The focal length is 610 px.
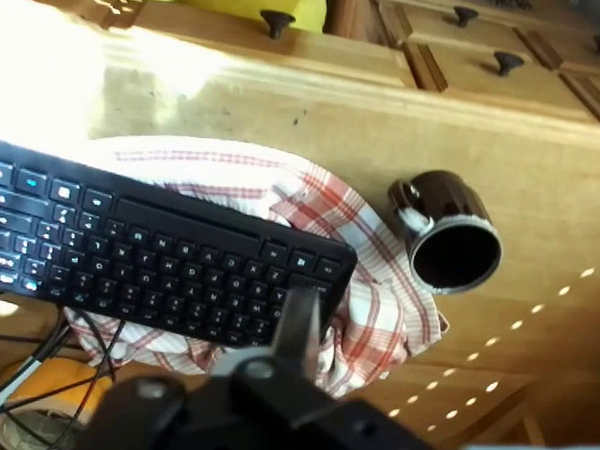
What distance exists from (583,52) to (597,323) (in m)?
0.336

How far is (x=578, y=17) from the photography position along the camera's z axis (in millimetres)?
897

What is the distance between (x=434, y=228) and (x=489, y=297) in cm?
19.2

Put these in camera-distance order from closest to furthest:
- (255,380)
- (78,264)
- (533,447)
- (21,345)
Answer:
(255,380)
(78,264)
(21,345)
(533,447)

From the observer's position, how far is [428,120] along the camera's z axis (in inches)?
19.30

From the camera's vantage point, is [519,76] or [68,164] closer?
[68,164]

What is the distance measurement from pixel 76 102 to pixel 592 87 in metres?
0.487

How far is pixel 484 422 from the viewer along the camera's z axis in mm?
731

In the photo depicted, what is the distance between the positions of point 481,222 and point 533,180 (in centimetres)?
10.2

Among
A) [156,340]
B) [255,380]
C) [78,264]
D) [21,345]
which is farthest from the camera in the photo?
[21,345]

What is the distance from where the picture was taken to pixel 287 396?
10.7 cm

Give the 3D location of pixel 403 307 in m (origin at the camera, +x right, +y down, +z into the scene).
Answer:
(0.098, 0.078, 0.568)

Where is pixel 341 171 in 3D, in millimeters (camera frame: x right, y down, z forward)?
(35, -45, 515)

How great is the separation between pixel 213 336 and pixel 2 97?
0.820 feet

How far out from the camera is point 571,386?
0.694m

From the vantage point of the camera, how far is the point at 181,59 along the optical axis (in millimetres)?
463

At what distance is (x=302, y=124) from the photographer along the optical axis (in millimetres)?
491

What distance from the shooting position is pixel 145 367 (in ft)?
1.995

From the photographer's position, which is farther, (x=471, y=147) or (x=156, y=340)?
(x=156, y=340)

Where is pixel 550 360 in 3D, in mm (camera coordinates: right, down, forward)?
(283, 153, 666)

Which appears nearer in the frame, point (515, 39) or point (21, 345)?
point (21, 345)

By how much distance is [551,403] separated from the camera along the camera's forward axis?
71.0 cm

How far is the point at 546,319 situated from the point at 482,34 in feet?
1.098
